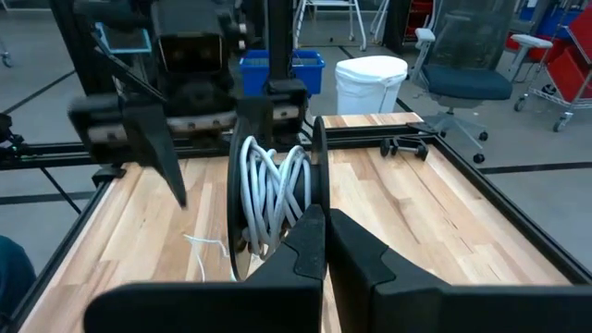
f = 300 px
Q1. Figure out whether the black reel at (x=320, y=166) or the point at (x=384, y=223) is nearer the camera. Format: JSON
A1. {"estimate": "black reel at (x=320, y=166)"}

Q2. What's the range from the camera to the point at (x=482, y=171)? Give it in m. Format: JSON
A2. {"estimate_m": 1.95}

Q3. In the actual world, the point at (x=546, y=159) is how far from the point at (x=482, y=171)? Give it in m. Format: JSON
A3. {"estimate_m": 0.56}

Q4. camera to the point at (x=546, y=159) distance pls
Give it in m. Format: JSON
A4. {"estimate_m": 2.09}

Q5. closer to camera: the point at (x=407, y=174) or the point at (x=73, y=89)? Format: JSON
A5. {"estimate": "point at (x=407, y=174)"}

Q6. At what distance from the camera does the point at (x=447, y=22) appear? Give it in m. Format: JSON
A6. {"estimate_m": 2.05}

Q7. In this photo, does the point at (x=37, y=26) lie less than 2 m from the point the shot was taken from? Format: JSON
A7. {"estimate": false}

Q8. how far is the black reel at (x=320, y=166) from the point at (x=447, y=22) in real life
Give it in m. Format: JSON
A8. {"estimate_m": 2.41}

